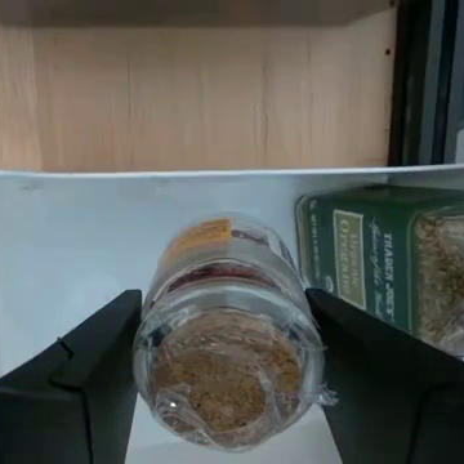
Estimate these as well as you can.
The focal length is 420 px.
> Which of the spice jar near (226, 338) or the green jar near (384, 263) could the wrist camera touch with a longer straight move?
The green jar.
> If the camera were centred on the green jar near (384, 263) and should pan to centre the spice jar near (226, 338), which pan direction would be an error, right or left?
Right.
> For someone facing the lens head-on, which arm, right or left, could reach the white bin near (10, 245) without crossing their body?
Right.
> If you read the image row by row starting at the bottom edge, which of the spice jar near (226, 338) or the green jar near (384, 263) comes up first?
The spice jar.
> Of the spice jar near (226, 338) and the green jar near (384, 263), how many sit further left in the photo than the green jar near (384, 263): one or none?
One.
